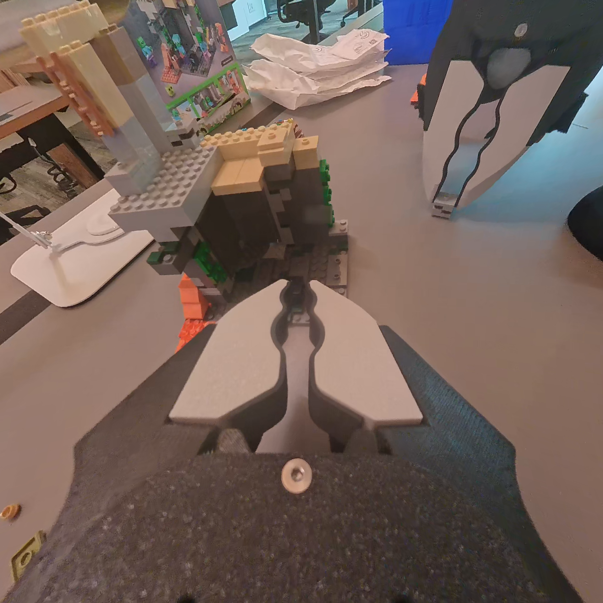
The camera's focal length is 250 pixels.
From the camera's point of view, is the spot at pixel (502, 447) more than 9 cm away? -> yes
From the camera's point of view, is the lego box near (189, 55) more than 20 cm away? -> yes
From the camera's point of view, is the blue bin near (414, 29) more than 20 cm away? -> yes
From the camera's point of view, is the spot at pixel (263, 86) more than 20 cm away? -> yes
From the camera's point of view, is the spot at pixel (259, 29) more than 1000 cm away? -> no
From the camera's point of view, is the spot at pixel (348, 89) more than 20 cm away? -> yes
